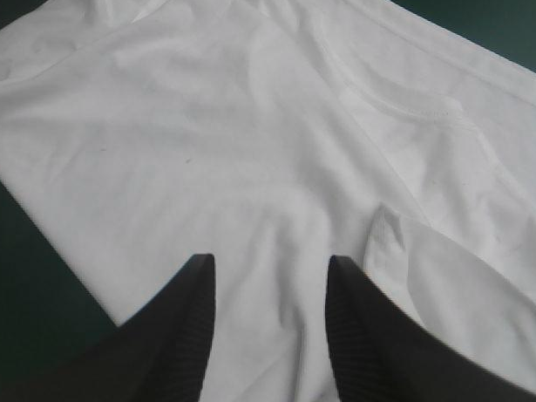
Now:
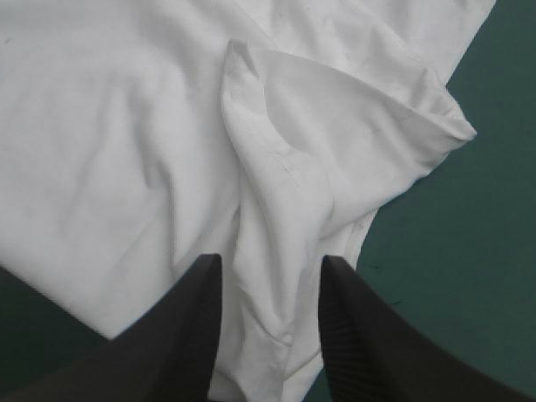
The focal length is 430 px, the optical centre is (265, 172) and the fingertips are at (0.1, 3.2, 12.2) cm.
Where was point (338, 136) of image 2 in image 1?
[479, 332]
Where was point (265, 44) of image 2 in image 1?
[415, 215]
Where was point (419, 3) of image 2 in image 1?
out of view
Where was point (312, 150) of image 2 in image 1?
[449, 337]
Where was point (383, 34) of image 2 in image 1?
out of view
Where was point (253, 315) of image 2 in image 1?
out of view
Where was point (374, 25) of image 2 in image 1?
[531, 214]
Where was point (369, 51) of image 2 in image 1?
[522, 238]
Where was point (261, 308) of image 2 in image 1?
out of view
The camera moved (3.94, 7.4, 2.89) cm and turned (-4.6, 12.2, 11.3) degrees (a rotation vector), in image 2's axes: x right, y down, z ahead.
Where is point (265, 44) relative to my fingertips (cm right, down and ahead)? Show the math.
In image 1: (415, 215)
Lens distortion: small
Corrected for the turn = (415, 215) rotated by (4.6, -12.2, -11.3) degrees = (320, 159)
Shift in y = 159 - 44 = 115 px
Pixels from centre = 159 - 172 = -13 px
Depth = (focal length × move down - pixels from centre × move ahead) / shift = (430 × 7.4 - (-13) × 2.89) / 115 = (3182 - (-37.57)) / 115 = 3219.57 / 115 = 28.0 cm
Right of the camera = (x - centre x) × depth / focal length = (265 - 265) × 28.0 / 430 = 0.0 cm
Down from the camera = (y - centre y) × depth / focal length = (44 - 172) × 28.0 / 430 = -8.3 cm
Offset = (right, down, depth) - fingertips = (0.0, -8.3, 28.0) - (0.1, 3.2, 12.2) = (-0.1, -11.5, 15.8) cm
Between the fingers? no
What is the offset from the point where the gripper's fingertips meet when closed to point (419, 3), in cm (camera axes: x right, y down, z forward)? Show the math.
In image 1: out of view, so can't triangulate
Estimated depth ≈ 31.1 cm
Right of the camera ≈ 11.0 cm
Down from the camera ≈ -12.1 cm
Offset = (right, down, depth) - fingertips = (11.0, -12.1, 31.1) - (0.1, 3.2, 12.2) = (10.9, -15.3, 18.9) cm
Between the fingers? no
